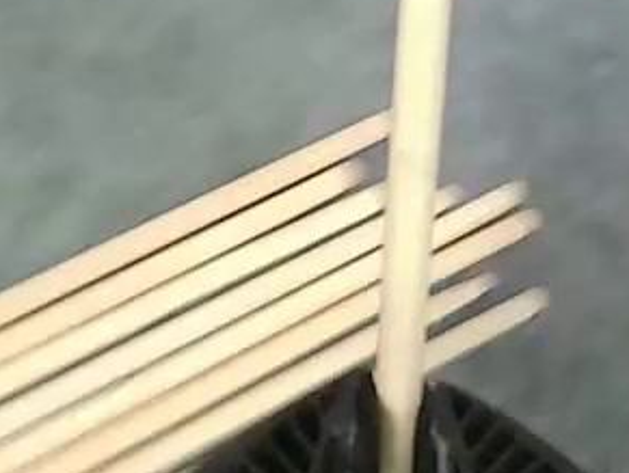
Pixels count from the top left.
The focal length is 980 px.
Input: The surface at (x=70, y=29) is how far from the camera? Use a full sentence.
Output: Seen from the camera, the surface at (x=70, y=29) lies at a depth of 8.5 in.
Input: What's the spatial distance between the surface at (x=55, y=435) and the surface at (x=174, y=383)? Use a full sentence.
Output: From the surface at (x=55, y=435) to the surface at (x=174, y=383) it is 0.9 in.
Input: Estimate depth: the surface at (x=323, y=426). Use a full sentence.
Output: The camera is separated from the surface at (x=323, y=426) by 4.7 in.
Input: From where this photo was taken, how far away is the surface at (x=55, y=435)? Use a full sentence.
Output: The camera sees the surface at (x=55, y=435) at a depth of 7.7 in.
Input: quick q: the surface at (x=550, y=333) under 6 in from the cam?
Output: nope
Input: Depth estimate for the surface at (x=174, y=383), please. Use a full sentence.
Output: Seen from the camera, the surface at (x=174, y=383) lies at a depth of 8.0 in.
